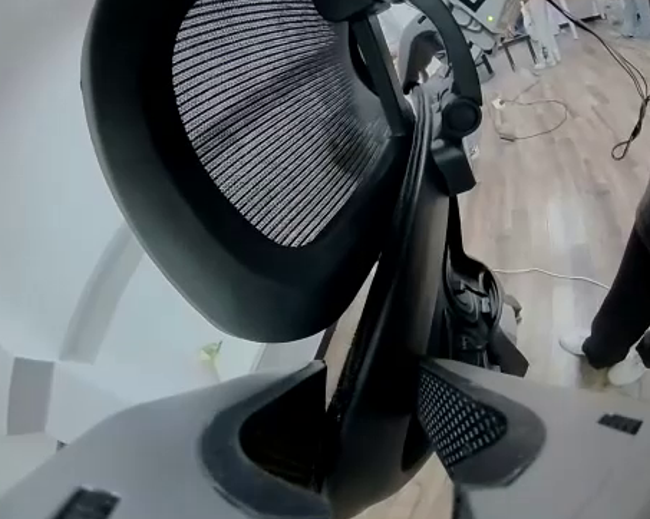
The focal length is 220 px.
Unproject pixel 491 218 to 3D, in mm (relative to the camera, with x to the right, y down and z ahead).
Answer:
(966, -241, 1019)

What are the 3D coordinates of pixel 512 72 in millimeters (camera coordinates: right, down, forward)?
(2093, -2261, 1423)

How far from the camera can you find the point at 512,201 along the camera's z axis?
945 millimetres

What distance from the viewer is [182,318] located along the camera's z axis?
1.142 m

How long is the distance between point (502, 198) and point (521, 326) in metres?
0.799

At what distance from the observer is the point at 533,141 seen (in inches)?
37.86

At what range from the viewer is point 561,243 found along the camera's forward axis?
643 mm

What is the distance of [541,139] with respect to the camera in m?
0.906

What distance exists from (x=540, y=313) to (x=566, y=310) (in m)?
0.113

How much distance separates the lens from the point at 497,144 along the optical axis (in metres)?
1.220

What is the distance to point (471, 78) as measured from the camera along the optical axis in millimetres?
110

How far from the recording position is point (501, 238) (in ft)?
3.022

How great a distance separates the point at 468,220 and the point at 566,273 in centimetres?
66.7

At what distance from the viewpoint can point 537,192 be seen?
32.77 inches

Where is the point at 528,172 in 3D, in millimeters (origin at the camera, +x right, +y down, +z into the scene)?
(1245, -551, 919)

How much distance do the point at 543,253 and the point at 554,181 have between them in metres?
0.503

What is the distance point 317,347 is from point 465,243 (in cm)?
119.2

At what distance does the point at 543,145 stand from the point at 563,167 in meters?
0.284
